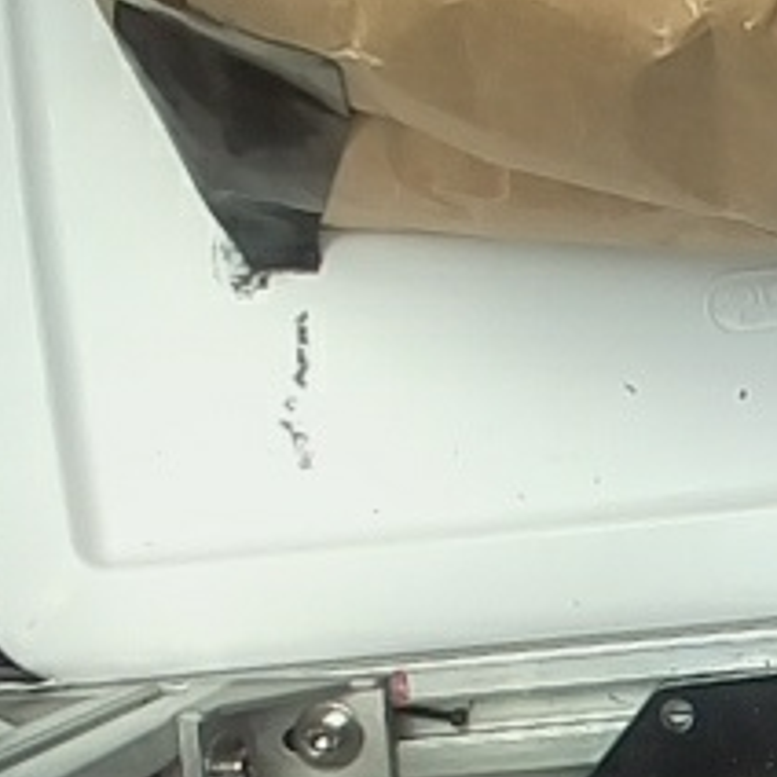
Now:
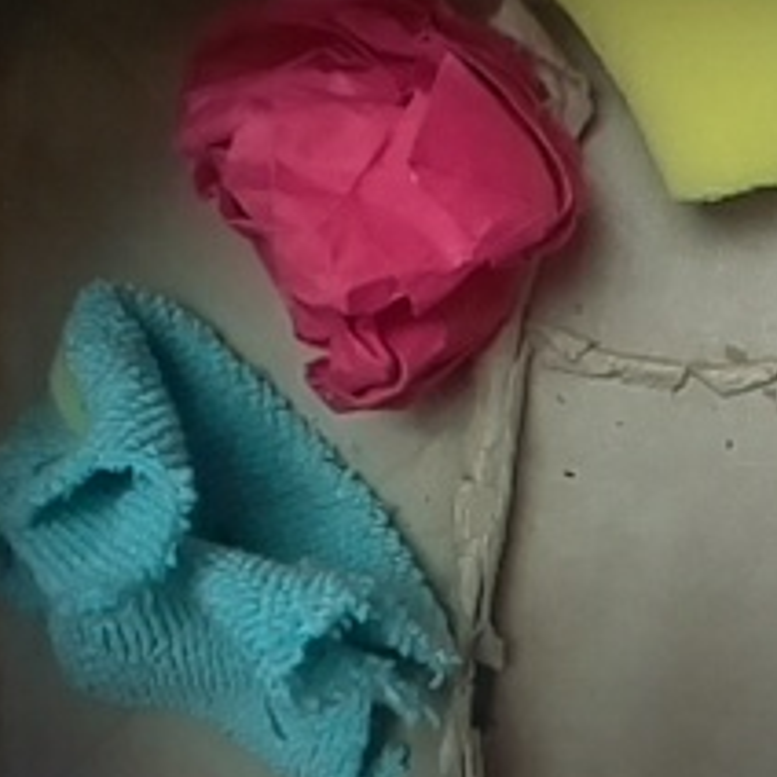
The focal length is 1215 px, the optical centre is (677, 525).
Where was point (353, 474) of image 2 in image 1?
out of view
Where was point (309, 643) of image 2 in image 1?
out of view
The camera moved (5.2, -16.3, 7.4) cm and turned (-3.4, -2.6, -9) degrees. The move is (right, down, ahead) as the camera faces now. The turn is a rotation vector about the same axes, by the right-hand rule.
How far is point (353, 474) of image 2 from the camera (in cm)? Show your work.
Same point in image 1: out of view, so can't triangulate
Depth ≈ 20.8 cm
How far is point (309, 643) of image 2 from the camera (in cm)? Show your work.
Same point in image 1: out of view, so can't triangulate
Depth ≈ 16.1 cm
